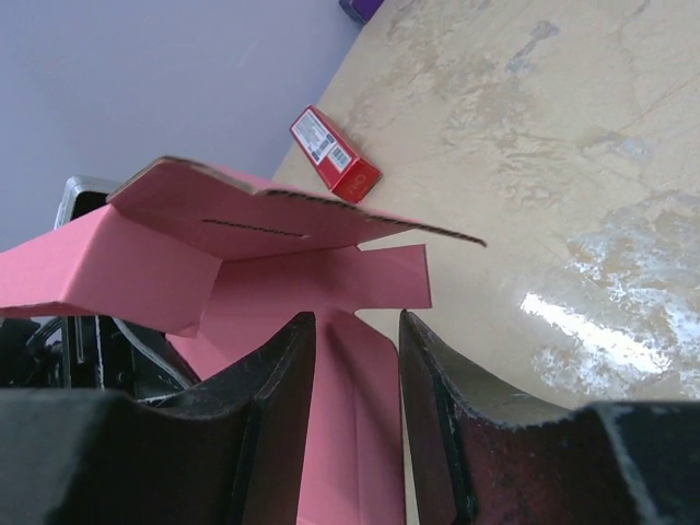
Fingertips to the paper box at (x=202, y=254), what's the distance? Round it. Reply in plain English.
The gap from the gripper tips to the paper box at (x=202, y=254) is around 6 centimeters.
